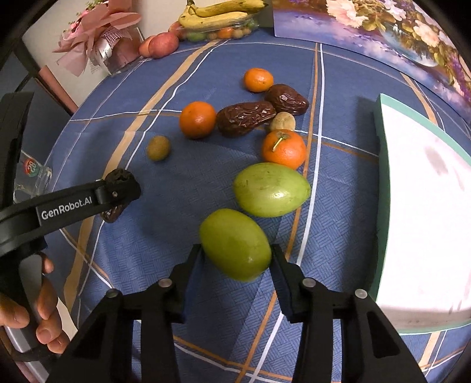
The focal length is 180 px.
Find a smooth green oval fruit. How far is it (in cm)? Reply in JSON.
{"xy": [234, 242], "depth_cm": 9.8}
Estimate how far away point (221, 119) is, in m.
0.153
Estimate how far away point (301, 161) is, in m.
0.131
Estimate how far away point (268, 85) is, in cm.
17.5
